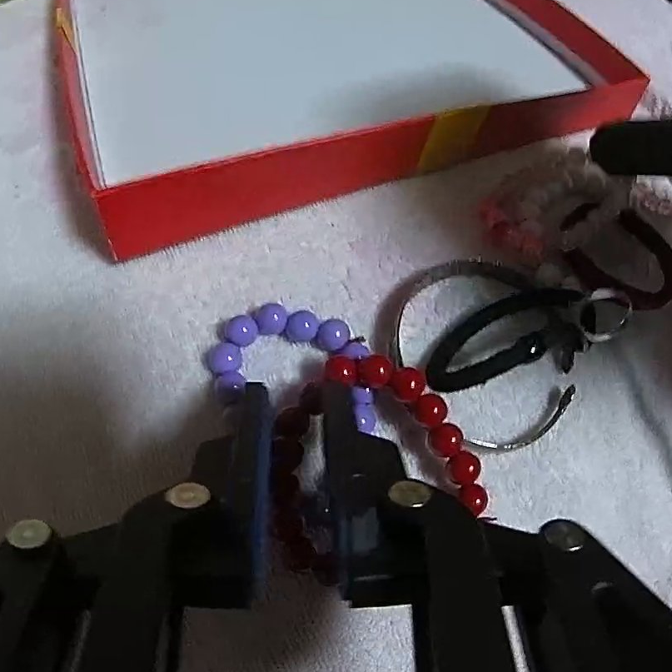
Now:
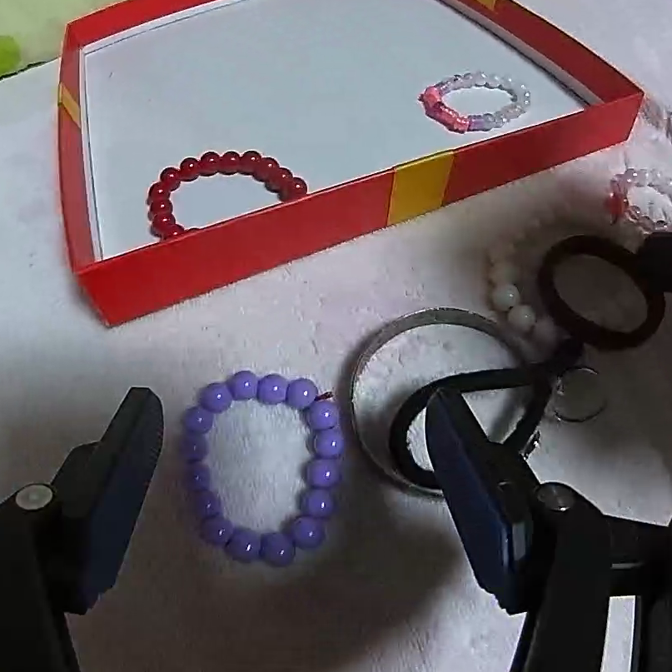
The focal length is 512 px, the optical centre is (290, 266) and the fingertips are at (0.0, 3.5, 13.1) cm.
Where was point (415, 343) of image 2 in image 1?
[449, 293]
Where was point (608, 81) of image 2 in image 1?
[614, 64]
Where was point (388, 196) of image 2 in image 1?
[421, 143]
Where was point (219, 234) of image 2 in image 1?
[243, 167]
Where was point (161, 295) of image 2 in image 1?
[177, 229]
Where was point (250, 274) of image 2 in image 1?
[274, 213]
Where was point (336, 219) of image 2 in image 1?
[364, 163]
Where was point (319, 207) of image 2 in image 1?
[347, 149]
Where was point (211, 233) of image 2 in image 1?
[235, 165]
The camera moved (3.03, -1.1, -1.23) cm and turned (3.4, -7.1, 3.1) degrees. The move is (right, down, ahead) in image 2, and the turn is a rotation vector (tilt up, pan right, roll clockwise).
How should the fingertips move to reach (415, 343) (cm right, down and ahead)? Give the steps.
Same point in image 1: (449, 293)
Lens distortion: small
With the camera's turn undone = (449, 293) rotated by (-3.4, 7.1, -3.1) degrees = (525, 315)
Disparity in x = 525 - 415 = 110 px
Pixels from centre = 525 - 290 = 235 px
Depth = (focal length · move right - pixels from centre · move ahead) / disparity = (512 · 3.03 - 235 · (-1.23)) / 110 = (1551.36 - (-289.05)) / 110 = 1840.41 / 110 = 16.7 cm
Right of the camera ≈ 4.2 cm
Down from the camera ≈ 2.6 cm
Offset = (right, down, depth) - fingertips = (4.2, 2.6, 16.7) - (0.0, 3.5, 13.1) = (4.2, -0.9, 3.6) cm
Is that point where the fingertips would close? no
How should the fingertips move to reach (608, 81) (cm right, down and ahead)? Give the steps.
Same point in image 1: (614, 64)
Lens distortion: too large to triangulate
Depth by eye ≈ 21.8 cm
Right of the camera ≈ 16.7 cm
Down from the camera ≈ -9.7 cm
Offset = (right, down, depth) - fingertips = (16.7, -9.7, 21.8) - (0.0, 3.5, 13.1) = (16.7, -13.2, 8.7) cm
Is that point where the fingertips would close? no
